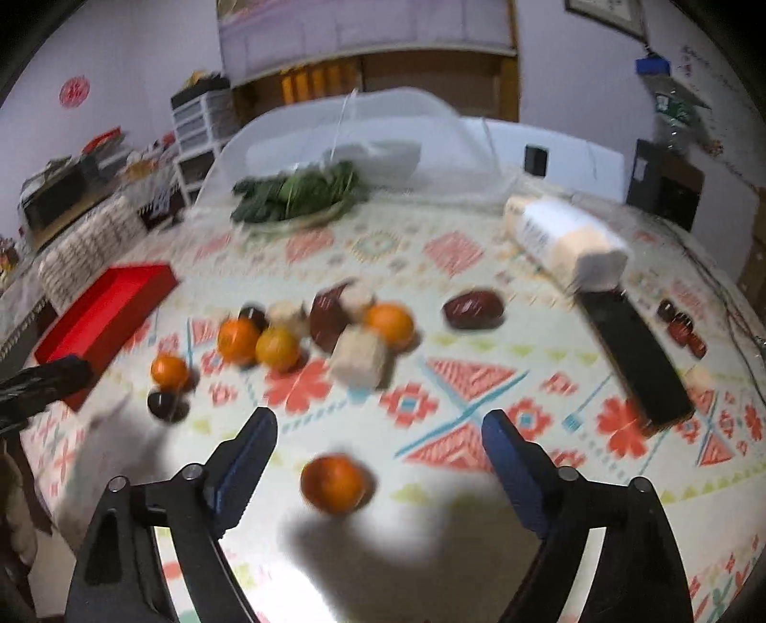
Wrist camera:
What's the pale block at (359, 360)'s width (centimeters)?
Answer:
3.5cm
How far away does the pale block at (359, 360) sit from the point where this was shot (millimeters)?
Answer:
181mm
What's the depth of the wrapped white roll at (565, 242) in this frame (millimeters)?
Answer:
232mm
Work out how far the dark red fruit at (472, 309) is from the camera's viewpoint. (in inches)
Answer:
8.5in
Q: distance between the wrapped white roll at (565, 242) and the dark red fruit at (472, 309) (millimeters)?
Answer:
129mm
